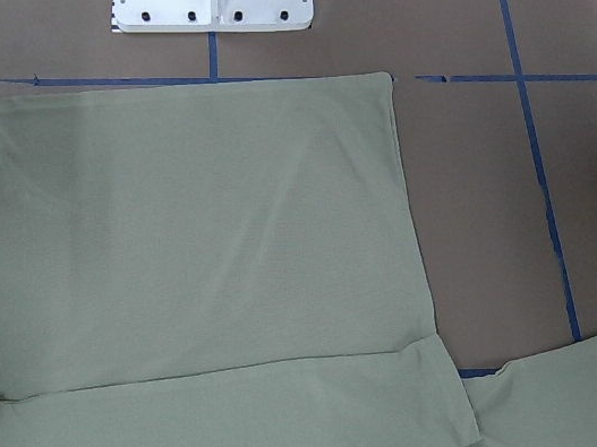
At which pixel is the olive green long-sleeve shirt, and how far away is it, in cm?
(193, 349), 84.2 cm
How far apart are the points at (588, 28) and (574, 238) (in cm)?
33.3
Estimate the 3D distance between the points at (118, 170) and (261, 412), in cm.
34.1
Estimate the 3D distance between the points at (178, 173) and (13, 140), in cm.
20.5
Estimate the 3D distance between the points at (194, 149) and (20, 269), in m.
0.25
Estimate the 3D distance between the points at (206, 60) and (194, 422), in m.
0.48
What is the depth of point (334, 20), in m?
1.05
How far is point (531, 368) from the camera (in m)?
0.85
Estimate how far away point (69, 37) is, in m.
1.02
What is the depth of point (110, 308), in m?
0.86
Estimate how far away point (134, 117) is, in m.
0.97
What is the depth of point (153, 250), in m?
0.89
